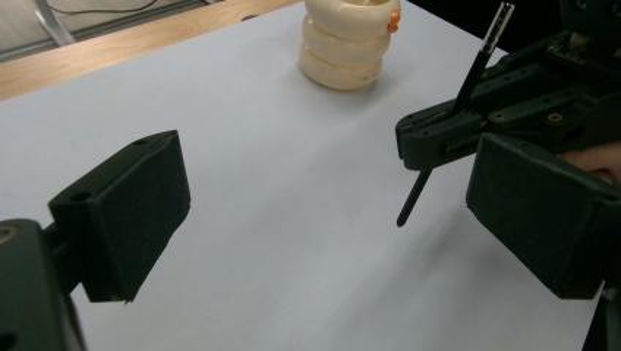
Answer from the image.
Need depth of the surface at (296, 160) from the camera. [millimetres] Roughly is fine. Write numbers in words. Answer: Three hundred eight millimetres.
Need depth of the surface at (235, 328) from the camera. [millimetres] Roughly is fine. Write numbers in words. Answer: Two hundred thirteen millimetres.
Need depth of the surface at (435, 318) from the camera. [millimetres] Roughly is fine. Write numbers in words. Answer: Two hundred thirty-four millimetres.
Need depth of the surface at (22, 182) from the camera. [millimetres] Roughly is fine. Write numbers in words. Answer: Two hundred fifty-nine millimetres.
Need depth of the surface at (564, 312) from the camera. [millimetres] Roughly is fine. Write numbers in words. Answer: Two hundred fifty millimetres.
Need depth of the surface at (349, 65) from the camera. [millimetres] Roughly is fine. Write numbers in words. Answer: Three hundred forty-eight millimetres.
